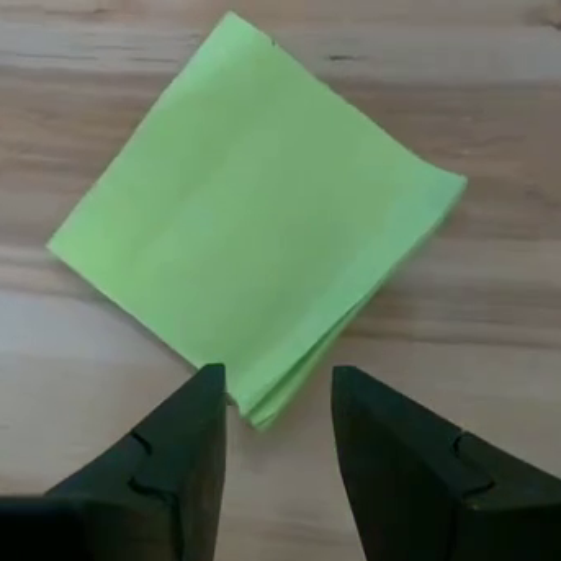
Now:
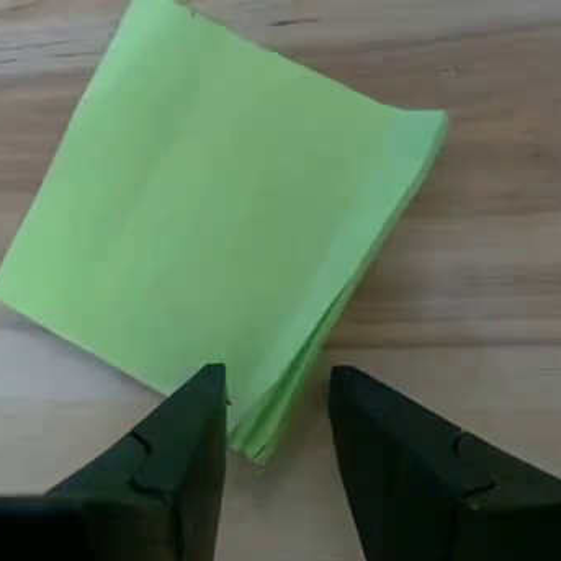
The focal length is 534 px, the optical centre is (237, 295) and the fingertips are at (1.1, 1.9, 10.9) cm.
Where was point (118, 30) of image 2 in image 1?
[201, 46]
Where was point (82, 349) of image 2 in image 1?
[123, 309]
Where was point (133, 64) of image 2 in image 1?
[207, 79]
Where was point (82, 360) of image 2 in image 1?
[122, 320]
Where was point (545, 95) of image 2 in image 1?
[542, 146]
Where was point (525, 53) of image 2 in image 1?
[531, 109]
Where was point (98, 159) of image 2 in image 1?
[162, 156]
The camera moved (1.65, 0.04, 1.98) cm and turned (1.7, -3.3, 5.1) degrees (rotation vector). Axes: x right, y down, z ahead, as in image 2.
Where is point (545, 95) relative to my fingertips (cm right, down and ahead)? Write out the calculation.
In image 1: (542, 146)
Lens distortion: small
Corrected for the turn = (542, 146) rotated by (-1.7, 3.3, -5.1) degrees = (567, 130)
Disparity in y = 130 - 95 = 35 px
Pixels from centre = 130 - 295 = -165 px
Depth = (focal length × move down - pixels from centre × move ahead) / disparity = (534 × 0.04 - (-165) × 1.98) / 35 = (21.36 - (-326.7)) / 35 = 348.06 / 35 = 9.9 cm
Right of the camera = (x - centre x) × depth / focal length = (545 - 237) × 9.9 / 534 = 5.7 cm
Down from the camera = (y - centre y) × depth / focal length = (95 - 295) × 9.9 / 534 = -3.7 cm
Offset = (right, down, depth) - fingertips = (5.7, -3.7, 9.9) - (1.1, 1.9, 10.9) = (4.6, -5.6, -1.0) cm
Would the fingertips close on that exact spot? no
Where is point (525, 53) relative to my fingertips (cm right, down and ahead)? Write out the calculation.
In image 1: (531, 109)
Lens distortion: small
Corrected for the turn = (531, 109) rotated by (-1.7, 3.3, -5.1) degrees = (551, 94)
Disparity in y = 94 - 53 = 41 px
Pixels from centre = 94 - 295 = -201 px
Depth = (focal length × move down - pixels from centre × move ahead) / disparity = (534 × 0.04 - (-201) × 1.98) / 41 = (21.36 - (-397.98)) / 41 = 419.34 / 41 = 10.2 cm
Right of the camera = (x - centre x) × depth / focal length = (525 - 237) × 10.2 / 534 = 5.5 cm
Down from the camera = (y - centre y) × depth / focal length = (53 - 295) × 10.2 / 534 = -4.6 cm
Offset = (right, down, depth) - fingertips = (5.5, -4.6, 10.2) - (1.1, 1.9, 10.9) = (4.4, -6.5, -0.7) cm
Would the fingertips close on that exact spot? no
